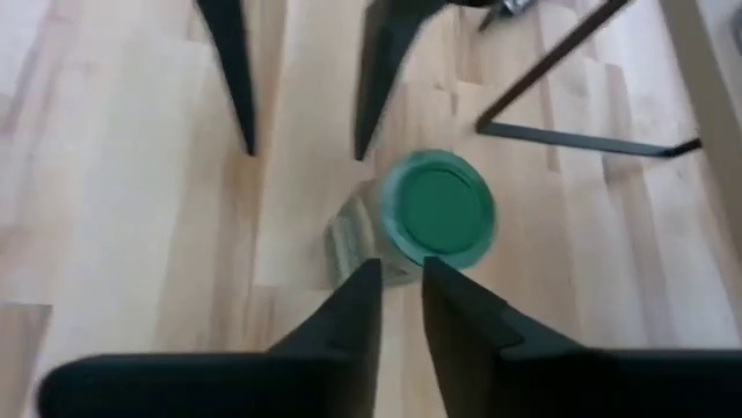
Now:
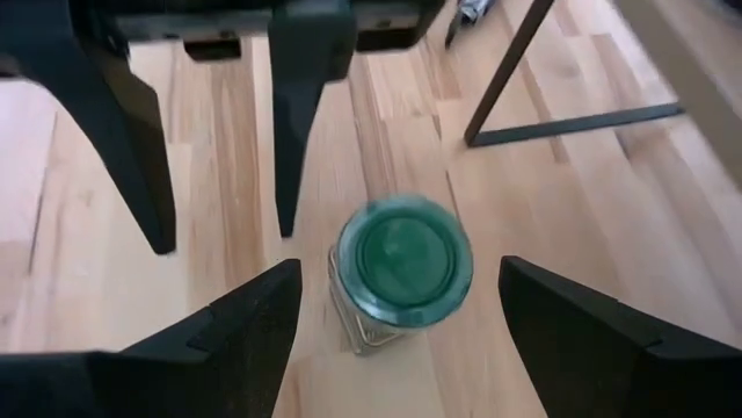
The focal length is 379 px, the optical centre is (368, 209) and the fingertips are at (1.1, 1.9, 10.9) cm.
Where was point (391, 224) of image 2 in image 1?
[435, 175]
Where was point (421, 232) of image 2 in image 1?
[461, 191]
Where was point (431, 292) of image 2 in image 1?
[457, 245]
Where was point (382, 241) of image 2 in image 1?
[425, 189]
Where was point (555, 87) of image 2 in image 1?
[564, 101]
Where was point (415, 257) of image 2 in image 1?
[452, 210]
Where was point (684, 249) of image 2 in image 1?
[629, 272]
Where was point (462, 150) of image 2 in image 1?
[471, 133]
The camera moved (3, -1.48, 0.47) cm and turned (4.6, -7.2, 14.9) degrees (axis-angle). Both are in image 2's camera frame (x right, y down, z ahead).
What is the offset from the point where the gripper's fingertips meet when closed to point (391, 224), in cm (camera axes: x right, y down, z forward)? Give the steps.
In image 1: (435, 175)
Lens distortion: small
Without the rotation = (435, 175) rotated by (-4.6, 7.2, -14.9) degrees = (477, 182)
Parallax in x = 477 - 391 = 86 px
Pixels from centre = 477 - 368 = 109 px
Depth = (focal length * move right - pixels from centre * move ahead) / parallax = (379 * 3 - 109 * 0.47) / 86 = (1137 - 51.23) / 86 = 1085.77 / 86 = 12.6 cm
Right of the camera = (x - centre x) * depth / focal length = (391 - 368) * 12.6 / 379 = 0.8 cm
Down from the camera = (y - centre y) * depth / focal length = (224 - 209) * 12.6 / 379 = 0.5 cm
Offset = (right, down, depth) - fingertips = (0.8, 0.5, 12.6) - (1.1, 1.9, 10.9) = (-0.3, -1.4, 1.7) cm
Between the fingers? no
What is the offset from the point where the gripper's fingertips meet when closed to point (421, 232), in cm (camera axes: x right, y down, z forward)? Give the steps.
In image 1: (461, 191)
Lens distortion: small
Without the rotation = (461, 191) rotated by (-4.6, 7.2, -14.9) degrees = (508, 191)
Parallax in x = 508 - 421 = 87 px
Pixels from centre = 508 - 368 = 140 px
Depth = (focal length * move right - pixels from centre * move ahead) / parallax = (379 * 3 - 140 * 0.47) / 87 = (1137 - 65.8) / 87 = 1071.2 / 87 = 12.3 cm
Right of the camera = (x - centre x) * depth / focal length = (421 - 368) * 12.3 / 379 = 1.7 cm
Down from the camera = (y - centre y) * depth / focal length = (232 - 209) * 12.3 / 379 = 0.7 cm
Offset = (right, down, depth) - fingertips = (1.7, 0.7, 12.3) - (1.1, 1.9, 10.9) = (0.6, -1.2, 1.4) cm
Between the fingers? no
